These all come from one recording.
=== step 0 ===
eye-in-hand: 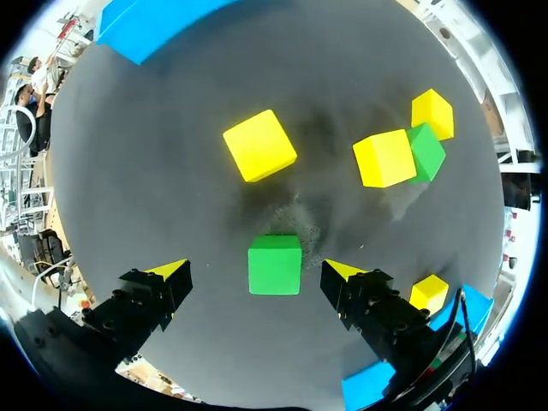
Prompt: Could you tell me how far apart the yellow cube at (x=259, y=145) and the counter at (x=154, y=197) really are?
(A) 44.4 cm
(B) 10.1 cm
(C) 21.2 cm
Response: (B)

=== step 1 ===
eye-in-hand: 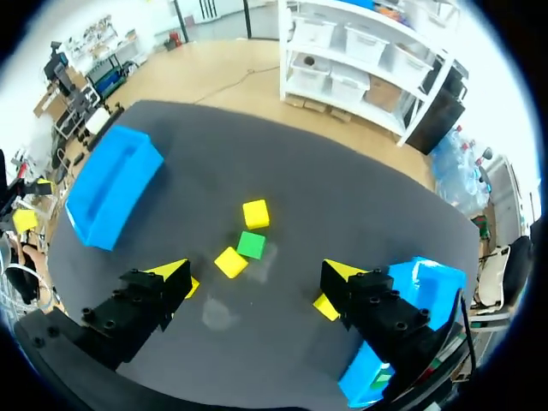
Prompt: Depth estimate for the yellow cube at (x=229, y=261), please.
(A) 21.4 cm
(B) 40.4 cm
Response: (A)

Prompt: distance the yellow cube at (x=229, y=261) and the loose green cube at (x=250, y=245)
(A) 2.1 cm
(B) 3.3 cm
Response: (B)

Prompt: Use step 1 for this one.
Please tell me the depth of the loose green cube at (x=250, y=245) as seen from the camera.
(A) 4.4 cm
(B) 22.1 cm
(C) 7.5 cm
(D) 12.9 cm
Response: (B)

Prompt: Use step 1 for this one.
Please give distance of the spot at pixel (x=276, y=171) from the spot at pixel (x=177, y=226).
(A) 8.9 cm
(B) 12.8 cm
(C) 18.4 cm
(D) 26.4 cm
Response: (C)

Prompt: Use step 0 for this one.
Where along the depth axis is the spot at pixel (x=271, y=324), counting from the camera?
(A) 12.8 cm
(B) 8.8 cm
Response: (A)

